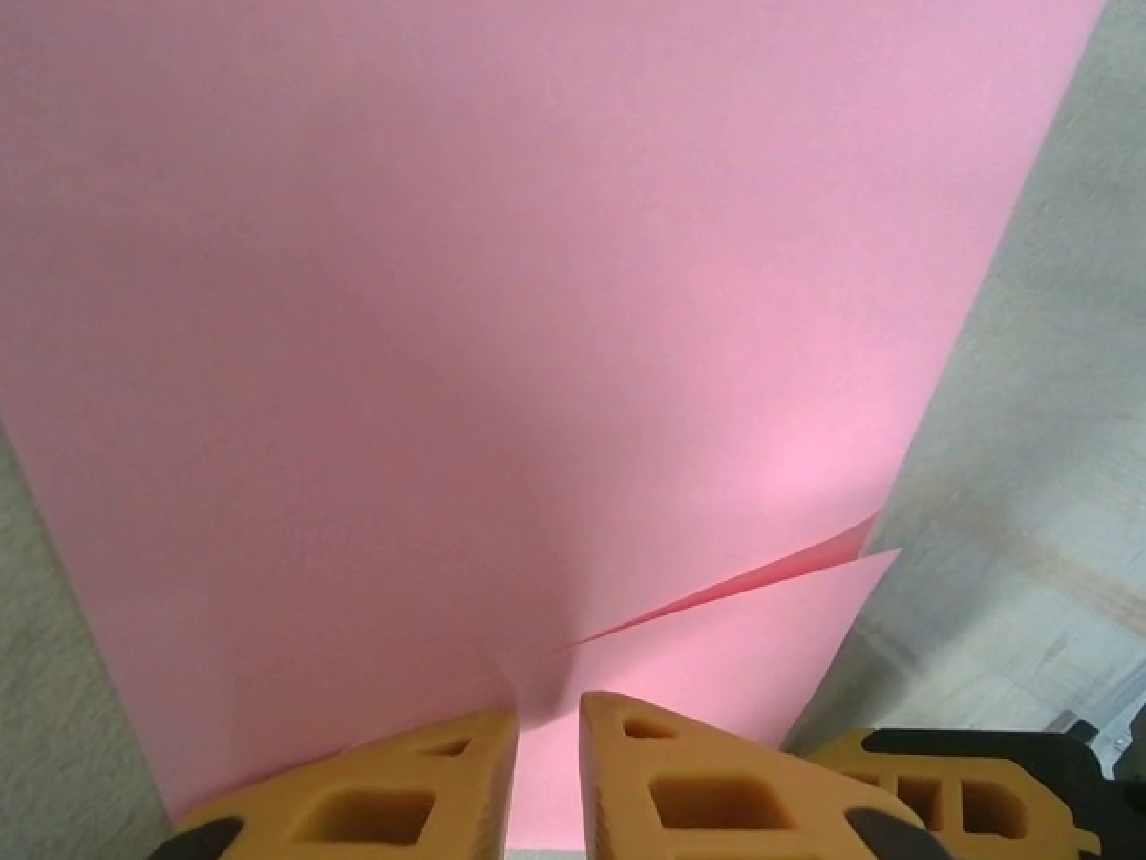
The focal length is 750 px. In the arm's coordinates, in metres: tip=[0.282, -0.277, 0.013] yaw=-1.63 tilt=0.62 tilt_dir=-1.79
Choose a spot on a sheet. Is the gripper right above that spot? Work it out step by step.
Sheet: pixel (499, 344)
Spot straight below the gripper: (529, 720)
Gap right in the image ≈ -0.004 m
Gap up in the image ≈ 0.053 m
Image right, in the arm's axes = (cos(yaw), sin(yaw)) = (cos(-1.63), sin(-1.63)) = (-0.059, -0.998)
Image up, in the arm's axes = (-sin(yaw), cos(yaw)) = (0.998, -0.059)
Move = gap right × image right + gap up × image up = -0.004 × (-0.059, -0.998) + 0.053 × (0.998, -0.059) = (0.053, 0.001) m
Target = tip + move = (0.282, -0.277) + (0.053, 0.001) = (0.335, -0.276) m
Length of the move = √(0.053² + 0.001²) = 0.053 m
Lined up (within 0.02 m)? 0.053 ≥ 0.02, so no
